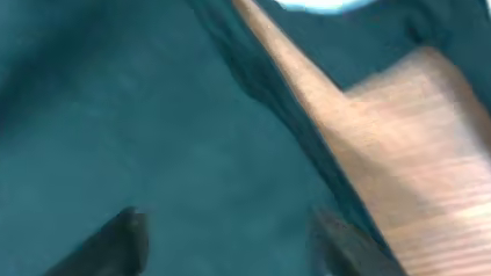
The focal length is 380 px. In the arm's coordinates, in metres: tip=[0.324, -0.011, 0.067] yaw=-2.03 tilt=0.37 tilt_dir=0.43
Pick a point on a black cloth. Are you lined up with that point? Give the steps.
Black cloth: at (69, 111)
Where the gripper would land: (277, 132)
Offset right in the picture ≈ -0.110 m
Offset up in the picture ≈ 0.000 m
Picture right, in the arm's axes = (cos(yaw), sin(yaw)) = (cos(-2.03), sin(-2.03)) = (-0.443, -0.896)
Picture up, in the arm's axes = (-sin(yaw), cos(yaw)) = (0.896, -0.443)
Move = offset right × picture right + offset up × picture up = -0.110 × (-0.443, -0.896) + 0.000 × (0.896, -0.443) = (0.049, 0.099) m
Target = tip + move = (0.324, -0.011) + (0.049, 0.099) = (0.373, 0.088) m
Length of the move = √(0.049² + 0.099²) = 0.110 m
Lined up (within 0.02 m)? 0.110 ≥ 0.02, so no
